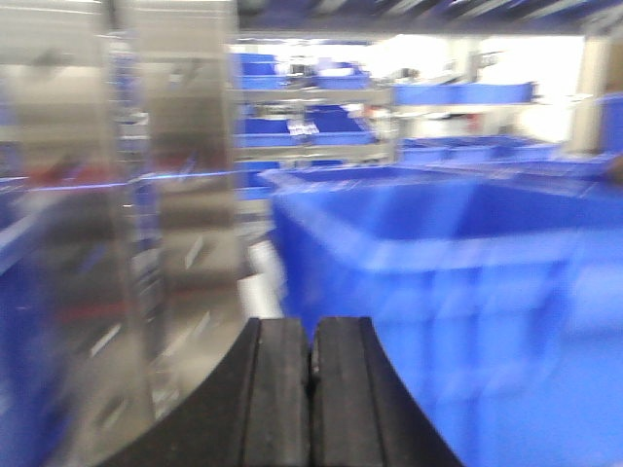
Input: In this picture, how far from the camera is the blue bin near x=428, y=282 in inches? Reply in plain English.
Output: Maybe 9.6 in.
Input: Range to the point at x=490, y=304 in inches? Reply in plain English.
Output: Estimated at 10.0 in.
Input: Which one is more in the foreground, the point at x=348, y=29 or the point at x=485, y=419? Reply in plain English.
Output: The point at x=485, y=419 sits closer.
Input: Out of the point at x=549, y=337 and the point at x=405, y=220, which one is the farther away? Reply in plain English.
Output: The point at x=405, y=220 is the farther one.
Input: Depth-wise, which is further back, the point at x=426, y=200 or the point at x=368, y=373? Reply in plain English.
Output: The point at x=426, y=200 is farther.
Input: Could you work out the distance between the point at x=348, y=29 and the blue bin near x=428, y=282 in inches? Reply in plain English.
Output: Approximately 33.1 in.
